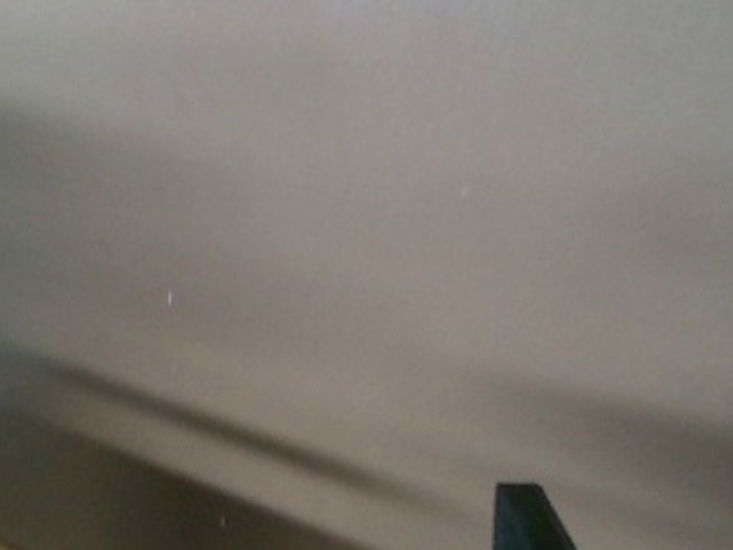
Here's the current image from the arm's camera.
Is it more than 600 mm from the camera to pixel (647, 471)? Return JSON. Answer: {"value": false}
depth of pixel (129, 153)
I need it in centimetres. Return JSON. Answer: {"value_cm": 34.4}
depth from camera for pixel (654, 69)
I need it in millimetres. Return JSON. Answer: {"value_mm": 261}
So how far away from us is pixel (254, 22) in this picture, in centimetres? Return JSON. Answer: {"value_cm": 30.9}
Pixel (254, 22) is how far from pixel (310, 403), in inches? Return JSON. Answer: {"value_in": 5.5}
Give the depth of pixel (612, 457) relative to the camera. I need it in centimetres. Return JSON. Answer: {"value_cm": 29.5}
